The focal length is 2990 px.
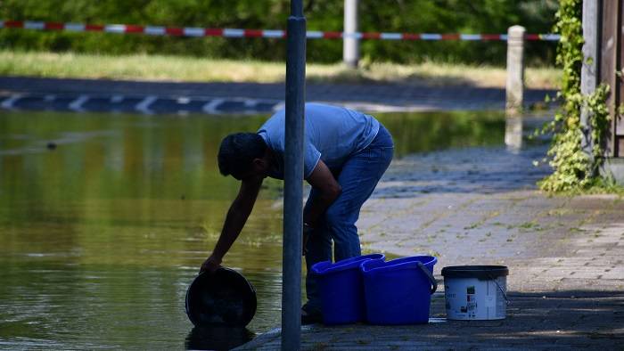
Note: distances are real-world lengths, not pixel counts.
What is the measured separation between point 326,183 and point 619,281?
307 centimetres

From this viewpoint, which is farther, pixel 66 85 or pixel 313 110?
pixel 66 85

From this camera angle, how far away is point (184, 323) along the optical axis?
15641 mm

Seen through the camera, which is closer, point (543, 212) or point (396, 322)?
point (396, 322)

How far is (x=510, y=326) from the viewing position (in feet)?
46.8

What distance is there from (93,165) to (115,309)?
15917mm

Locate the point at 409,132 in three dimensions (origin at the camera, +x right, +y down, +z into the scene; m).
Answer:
(1.33, -0.59, 40.78)

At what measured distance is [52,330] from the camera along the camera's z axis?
1516 centimetres

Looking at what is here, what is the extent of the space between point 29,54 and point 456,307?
55.1m

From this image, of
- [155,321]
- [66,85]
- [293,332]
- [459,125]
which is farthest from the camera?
[66,85]

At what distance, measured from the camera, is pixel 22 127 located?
136ft

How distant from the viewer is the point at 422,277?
14.4 meters

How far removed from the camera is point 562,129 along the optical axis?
1094 inches

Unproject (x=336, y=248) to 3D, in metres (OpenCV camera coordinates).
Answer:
(0.12, 0.37, 15.23)

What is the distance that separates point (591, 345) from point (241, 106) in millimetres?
36151

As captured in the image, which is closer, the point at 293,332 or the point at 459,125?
the point at 293,332

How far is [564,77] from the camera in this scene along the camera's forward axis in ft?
85.8

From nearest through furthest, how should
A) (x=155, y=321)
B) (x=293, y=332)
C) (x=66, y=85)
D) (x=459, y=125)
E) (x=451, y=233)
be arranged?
(x=293, y=332) < (x=155, y=321) < (x=451, y=233) < (x=459, y=125) < (x=66, y=85)

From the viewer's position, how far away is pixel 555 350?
12.9 meters

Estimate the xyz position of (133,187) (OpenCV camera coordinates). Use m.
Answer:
(-1.68, 0.11, 28.09)

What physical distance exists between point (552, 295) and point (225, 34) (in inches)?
1678

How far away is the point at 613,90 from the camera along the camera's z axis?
25.7 meters

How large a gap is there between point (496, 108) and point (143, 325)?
116ft
